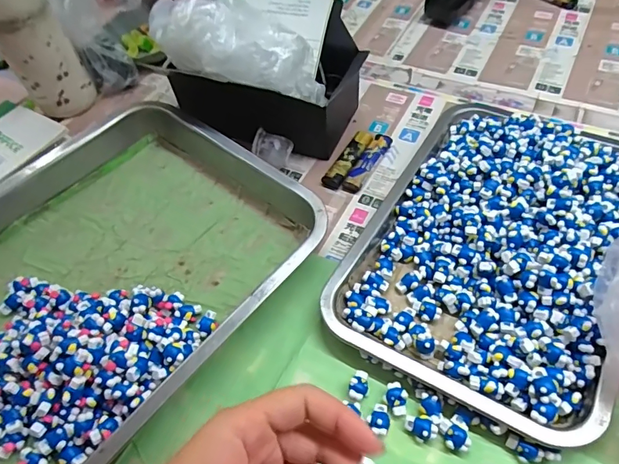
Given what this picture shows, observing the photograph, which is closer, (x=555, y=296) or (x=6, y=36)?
(x=555, y=296)

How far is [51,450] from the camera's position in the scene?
30.6cm

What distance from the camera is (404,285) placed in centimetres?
36.4

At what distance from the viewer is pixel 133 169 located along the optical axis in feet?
1.551

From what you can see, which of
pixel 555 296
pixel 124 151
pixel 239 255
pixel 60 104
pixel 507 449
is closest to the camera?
pixel 507 449

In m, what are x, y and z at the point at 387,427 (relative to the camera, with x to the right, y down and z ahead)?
(0.053, 0.134, 0.297)

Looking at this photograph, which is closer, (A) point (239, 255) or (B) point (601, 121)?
(A) point (239, 255)

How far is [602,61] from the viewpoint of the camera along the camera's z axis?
0.542 m

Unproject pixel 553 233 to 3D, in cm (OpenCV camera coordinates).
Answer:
(19.7, 0.2, 35.5)

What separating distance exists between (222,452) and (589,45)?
2.072 feet

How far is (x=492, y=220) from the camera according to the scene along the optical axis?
1.237ft

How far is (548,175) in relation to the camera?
0.383 m

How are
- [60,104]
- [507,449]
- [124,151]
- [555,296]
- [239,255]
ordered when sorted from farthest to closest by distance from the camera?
1. [60,104]
2. [124,151]
3. [239,255]
4. [555,296]
5. [507,449]

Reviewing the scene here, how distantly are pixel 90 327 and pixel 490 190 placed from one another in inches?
13.42

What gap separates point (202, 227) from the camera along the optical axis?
0.427 meters

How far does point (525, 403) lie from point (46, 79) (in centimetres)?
55.2

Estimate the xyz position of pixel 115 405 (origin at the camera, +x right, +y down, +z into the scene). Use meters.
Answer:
(-0.138, 0.124, 0.314)

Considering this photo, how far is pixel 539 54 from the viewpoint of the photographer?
22.12 inches

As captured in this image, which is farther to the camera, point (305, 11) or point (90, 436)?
point (305, 11)

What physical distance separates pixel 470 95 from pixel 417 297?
289 millimetres

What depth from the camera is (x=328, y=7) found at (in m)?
0.477

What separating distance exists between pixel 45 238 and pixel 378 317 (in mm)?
323

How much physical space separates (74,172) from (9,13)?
155 millimetres
